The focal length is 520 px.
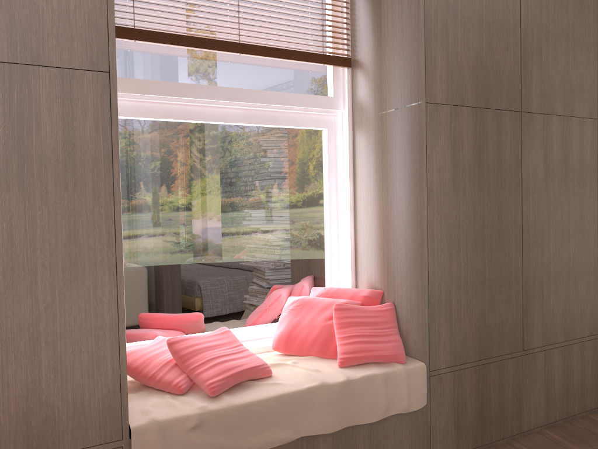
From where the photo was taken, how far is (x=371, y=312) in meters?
2.67

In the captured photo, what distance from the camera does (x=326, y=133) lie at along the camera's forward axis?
10.1 ft

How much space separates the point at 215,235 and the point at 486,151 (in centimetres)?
150

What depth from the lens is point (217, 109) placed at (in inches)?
108

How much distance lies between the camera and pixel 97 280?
1.83 m

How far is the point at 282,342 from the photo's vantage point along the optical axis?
2692 mm

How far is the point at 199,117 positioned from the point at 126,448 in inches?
63.0

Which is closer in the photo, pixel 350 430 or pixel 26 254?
pixel 26 254

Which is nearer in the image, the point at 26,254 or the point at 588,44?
the point at 26,254

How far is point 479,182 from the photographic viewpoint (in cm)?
269

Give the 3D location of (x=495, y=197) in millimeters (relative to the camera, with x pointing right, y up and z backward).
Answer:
(1043, 144, -2748)

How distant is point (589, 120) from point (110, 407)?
3011 mm

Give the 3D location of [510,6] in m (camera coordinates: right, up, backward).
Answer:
(1.13, 1.16, -2.77)

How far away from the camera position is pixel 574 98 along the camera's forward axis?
304 cm

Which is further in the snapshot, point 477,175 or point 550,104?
point 550,104

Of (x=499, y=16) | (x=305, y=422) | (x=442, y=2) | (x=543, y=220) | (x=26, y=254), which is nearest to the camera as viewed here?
(x=26, y=254)

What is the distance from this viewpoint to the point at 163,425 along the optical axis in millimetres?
1928

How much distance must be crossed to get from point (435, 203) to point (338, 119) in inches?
33.6

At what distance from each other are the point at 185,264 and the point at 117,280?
84 cm

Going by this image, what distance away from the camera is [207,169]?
9.02ft

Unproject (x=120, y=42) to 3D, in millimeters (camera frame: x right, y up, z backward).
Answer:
(-852, 865, -2472)

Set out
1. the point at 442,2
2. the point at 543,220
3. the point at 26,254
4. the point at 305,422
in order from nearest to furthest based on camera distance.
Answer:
the point at 26,254, the point at 305,422, the point at 442,2, the point at 543,220

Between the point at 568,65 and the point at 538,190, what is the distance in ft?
2.53
